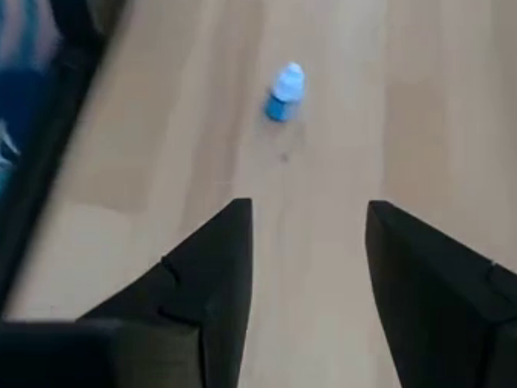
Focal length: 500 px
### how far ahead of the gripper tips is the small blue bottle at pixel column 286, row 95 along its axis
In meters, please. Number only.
0.194

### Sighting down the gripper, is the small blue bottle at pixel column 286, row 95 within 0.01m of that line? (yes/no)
no

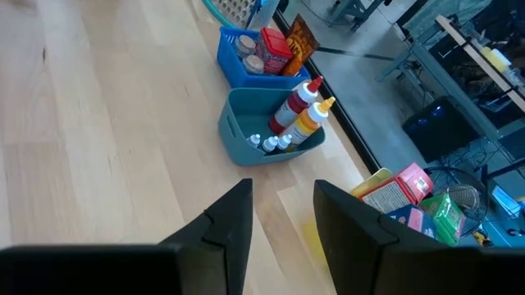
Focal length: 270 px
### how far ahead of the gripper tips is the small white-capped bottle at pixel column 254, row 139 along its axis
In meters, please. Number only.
0.243

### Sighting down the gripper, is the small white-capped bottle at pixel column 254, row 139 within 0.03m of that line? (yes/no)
no

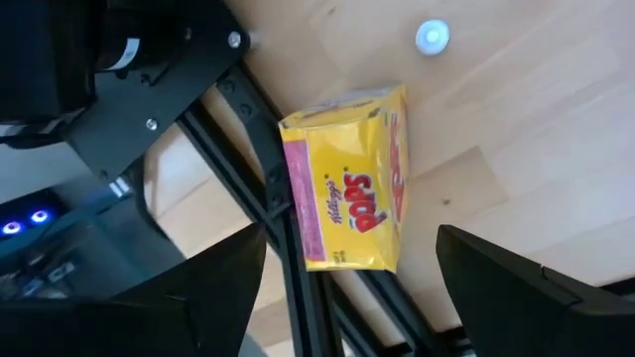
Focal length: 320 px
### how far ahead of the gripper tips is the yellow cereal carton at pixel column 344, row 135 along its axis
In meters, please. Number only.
0.021

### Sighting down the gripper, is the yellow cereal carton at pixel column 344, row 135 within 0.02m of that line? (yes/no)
no

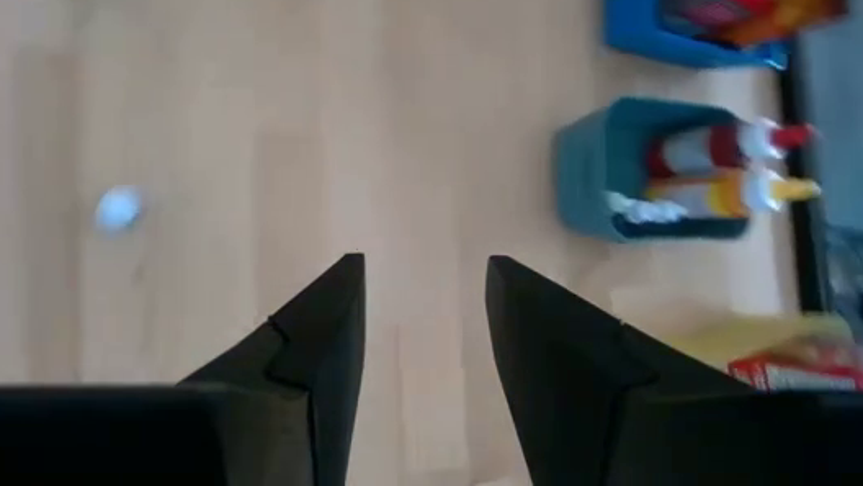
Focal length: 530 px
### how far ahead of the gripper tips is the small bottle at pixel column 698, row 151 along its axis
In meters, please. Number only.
0.295

